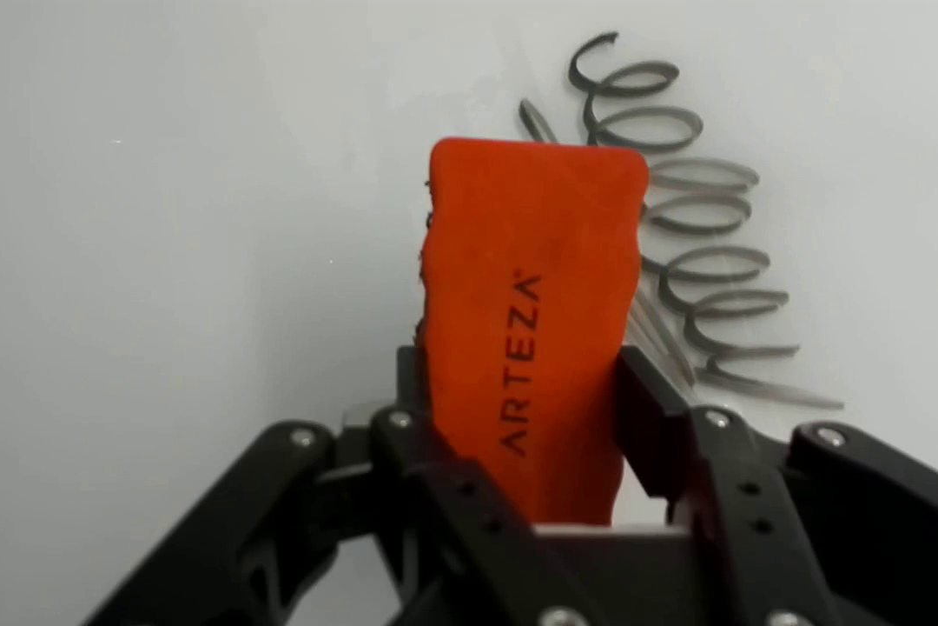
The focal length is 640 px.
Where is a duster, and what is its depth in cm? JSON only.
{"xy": [533, 218], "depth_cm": 15.3}
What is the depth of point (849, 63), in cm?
23.7
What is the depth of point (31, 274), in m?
0.367
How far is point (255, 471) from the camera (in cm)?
10.7
